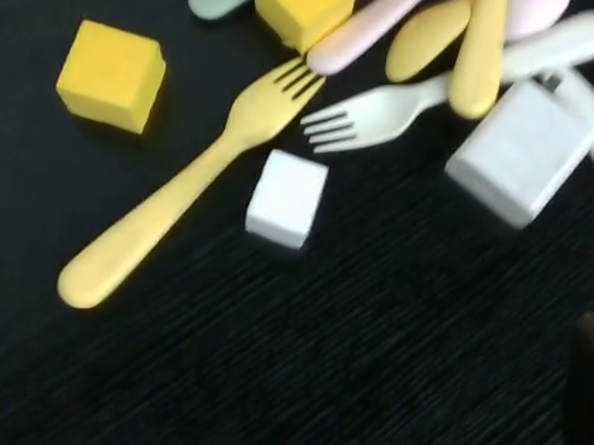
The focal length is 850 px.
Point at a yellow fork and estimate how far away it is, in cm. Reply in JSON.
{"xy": [185, 185], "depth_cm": 39.8}
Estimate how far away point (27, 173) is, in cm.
40.4
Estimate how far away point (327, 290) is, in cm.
39.1
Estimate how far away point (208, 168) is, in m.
0.403
